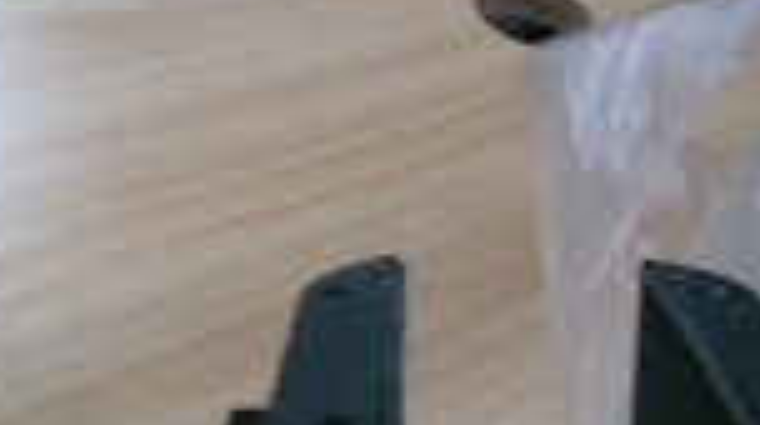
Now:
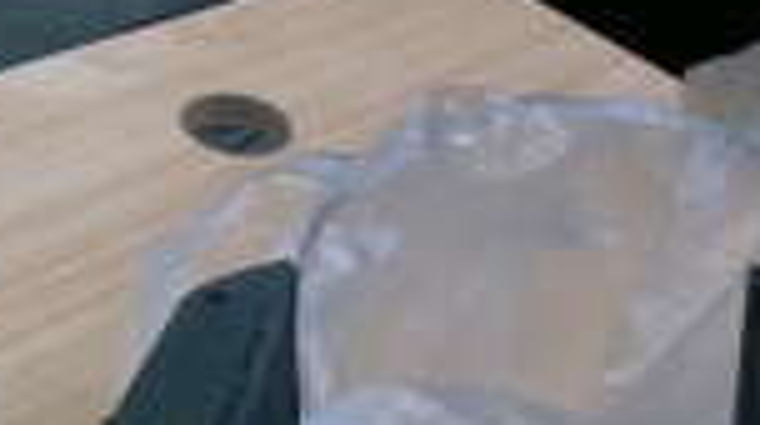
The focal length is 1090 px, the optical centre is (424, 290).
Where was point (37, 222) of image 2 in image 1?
[313, 90]
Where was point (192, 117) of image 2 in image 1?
[483, 0]
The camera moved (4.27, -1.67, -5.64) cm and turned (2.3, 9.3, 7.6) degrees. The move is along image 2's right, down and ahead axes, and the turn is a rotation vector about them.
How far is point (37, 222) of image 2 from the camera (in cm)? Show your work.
Same point in image 1: (313, 90)
Lens distortion: small
Without the rotation = (313, 90) rotated by (-2.3, -9.3, -7.6) degrees = (108, 158)
Parallax in x = 108 - 37 = 71 px
Pixels from centre = 108 - 424 = -316 px
Depth = (focal length * move right - pixels from centre * move ahead) / parallax = (1090 * 4.27 - (-316) * (-5.64)) / 71 = (4654.3 - 1782.24) / 71 = 2872.06 / 71 = 40.5 cm
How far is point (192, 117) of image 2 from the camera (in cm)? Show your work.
Same point in image 1: (483, 0)
Lens distortion: small
Without the rotation = (483, 0) rotated by (-2.3, -9.3, -7.6) degrees = (270, 51)
Parallax in x = 270 - 192 = 78 px
Pixels from centre = 270 - 424 = -154 px
Depth = (focal length * move right - pixels from centre * move ahead) / parallax = (1090 * 4.27 - (-154) * (-5.64)) / 78 = (4654.3 - 868.56) / 78 = 3785.74 / 78 = 48.5 cm
